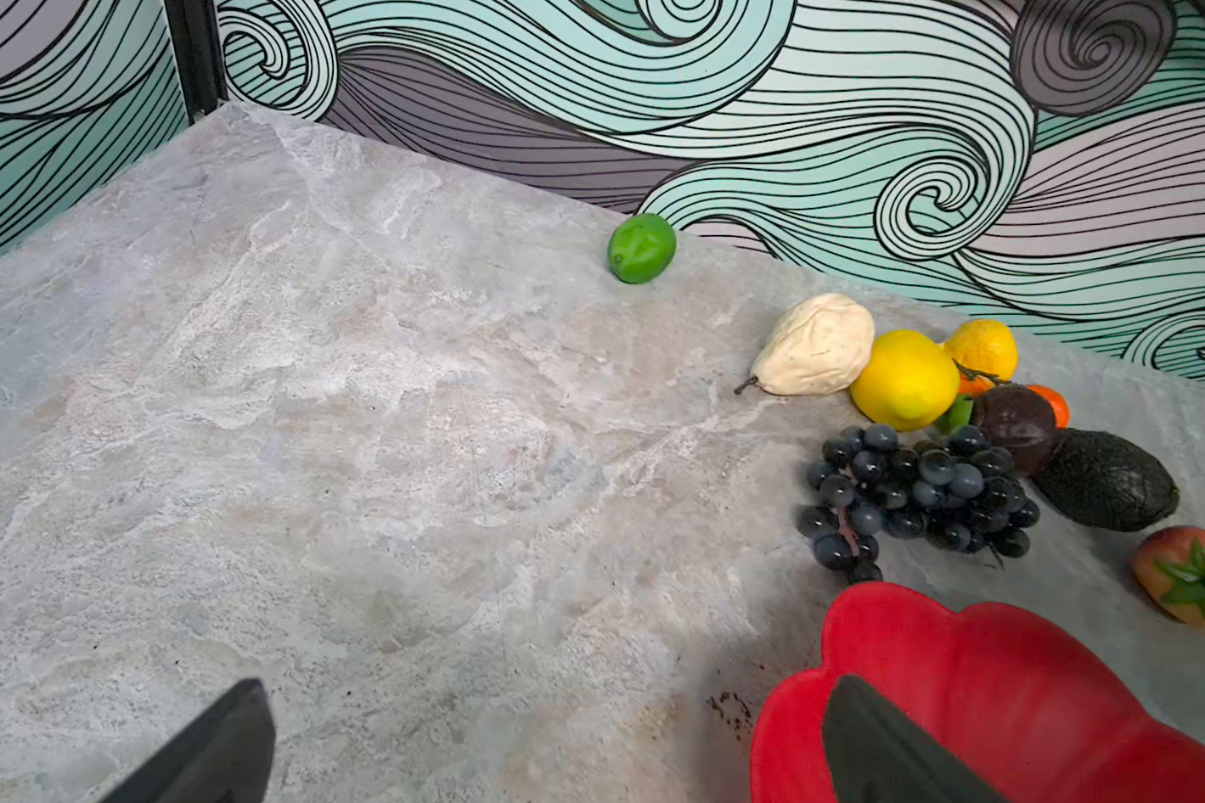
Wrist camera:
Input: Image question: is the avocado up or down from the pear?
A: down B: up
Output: A
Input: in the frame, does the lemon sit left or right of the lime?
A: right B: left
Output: A
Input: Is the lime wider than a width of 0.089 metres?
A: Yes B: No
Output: B
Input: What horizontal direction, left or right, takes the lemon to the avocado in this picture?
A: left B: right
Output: B
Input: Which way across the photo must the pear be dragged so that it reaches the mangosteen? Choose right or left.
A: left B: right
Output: B
